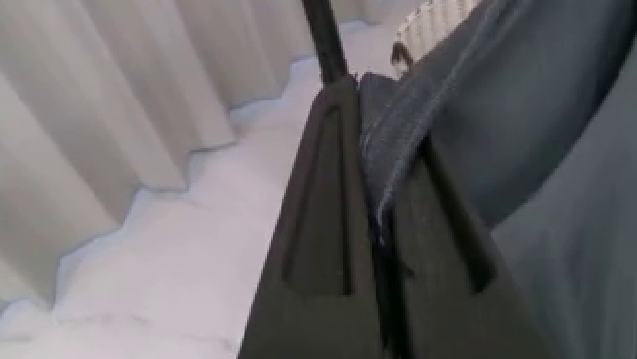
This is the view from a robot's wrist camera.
Operator: Q: distance between point (213, 51) and point (12, 184)? Use metres. Roughly is fine. Answer in JSON.
Robot: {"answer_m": 0.6}
Operator: Point (110, 4) is how far from point (236, 98)? Use metres. Roughly is fine. Answer in JSON.
Robot: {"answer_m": 0.5}
Operator: Report the point-to-point distance between point (343, 20) and point (71, 291). Use metres. Roughly is fine. Answer in JSON.
Robot: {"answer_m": 1.1}
Operator: Determine whether point (236, 98) is located at a distance greater than 3m from the camera. Answer in JSON.
Robot: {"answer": false}
